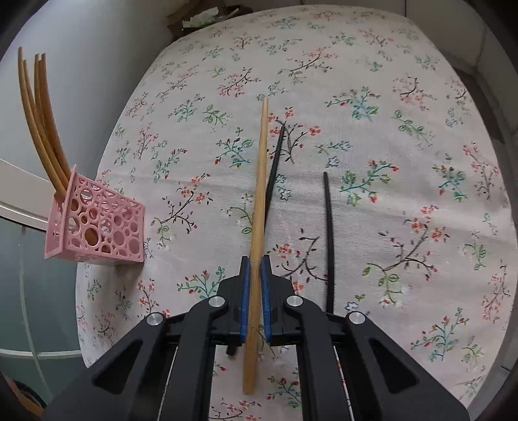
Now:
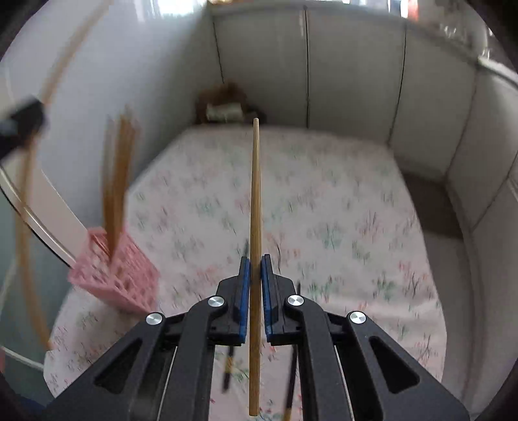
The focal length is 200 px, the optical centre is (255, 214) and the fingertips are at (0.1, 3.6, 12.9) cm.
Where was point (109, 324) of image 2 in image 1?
[111, 287]
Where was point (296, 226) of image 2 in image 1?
[306, 96]
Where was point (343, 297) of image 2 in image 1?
[396, 193]
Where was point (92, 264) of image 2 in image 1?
[57, 230]
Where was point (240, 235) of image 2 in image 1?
[230, 123]
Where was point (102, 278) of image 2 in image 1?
[73, 244]
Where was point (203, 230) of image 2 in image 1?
[185, 136]
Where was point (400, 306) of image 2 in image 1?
[474, 213]
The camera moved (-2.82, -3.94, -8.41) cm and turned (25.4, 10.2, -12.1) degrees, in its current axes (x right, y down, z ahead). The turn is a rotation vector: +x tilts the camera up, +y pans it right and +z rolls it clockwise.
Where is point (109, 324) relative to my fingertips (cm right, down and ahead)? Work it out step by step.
Same point in image 1: (111, 287)
Lens distortion: significant, but it mostly cancels in the depth
Without the rotation = (111, 287) rotated by (-25.4, -10.2, 12.1) degrees = (-49, 388)
Disparity in x = -49 - 109 = -158 px
Pixels from centre = -49 - 255 = -304 px
Depth = (focal length · move right - pixels from centre · move ahead) / disparity = (200 · (-2.82) - (-304) · (-8.41)) / (-158) = (-564 - 2556.64) / (-158) = -3120.64 / (-158) = 19.8 cm
Right of the camera ≈ -21.2 cm
Down from the camera ≈ 16.0 cm
Offset = (right, down, depth) - fingertips = (-21.2, 16.0, 19.8) - (0.1, 3.6, 12.9) = (-21.3, 12.4, 6.9) cm
Between the fingers? no
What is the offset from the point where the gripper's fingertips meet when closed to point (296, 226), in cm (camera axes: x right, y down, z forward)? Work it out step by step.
Same point in image 1: (306, 96)
Lens distortion: too large to triangulate
Depth by eye ≈ 28.5 cm
Right of the camera = (x - centre x) · depth / focal length = (296 - 255) · 28.5 / 200 = 5.8 cm
Down from the camera = (y - centre y) · depth / focal length = (226 - 214) · 28.5 / 200 = 1.7 cm
Offset = (right, down, depth) - fingertips = (5.8, 1.7, 28.5) - (0.1, 3.6, 12.9) = (5.7, -1.9, 15.6) cm
Between the fingers? no
